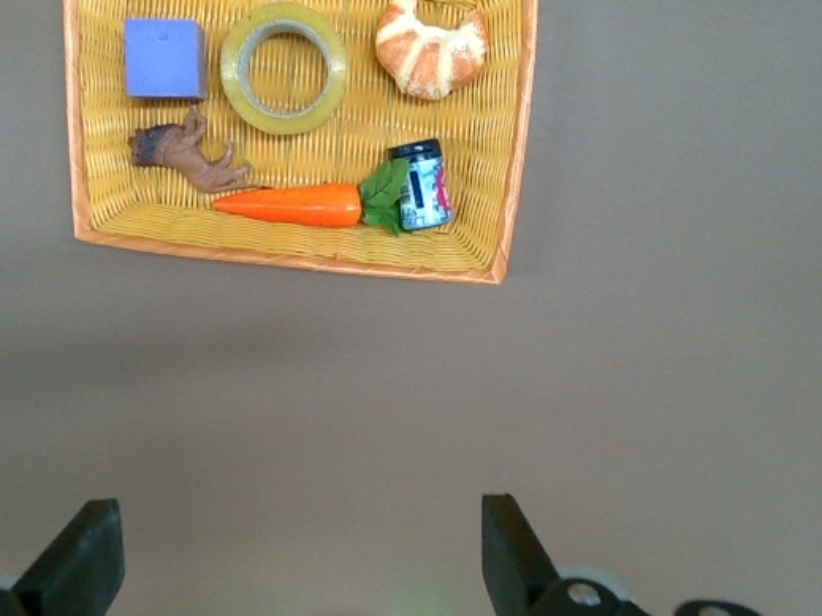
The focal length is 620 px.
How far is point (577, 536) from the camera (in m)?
0.681
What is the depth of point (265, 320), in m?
0.626
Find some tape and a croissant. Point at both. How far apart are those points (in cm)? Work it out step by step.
Tape: pixel (271, 19), depth ≈ 52.9 cm
Croissant: pixel (430, 62), depth ≈ 53.2 cm
Offset in the image plane ≈ 14.2 cm
Depth offset = 53.2 - 52.9 = 0.3 cm
Total distance = sqrt(offset in the image plane^2 + depth offset^2) = sqrt(14.2^2 + 0.3^2) = 14.2 cm
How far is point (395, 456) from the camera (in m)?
0.658
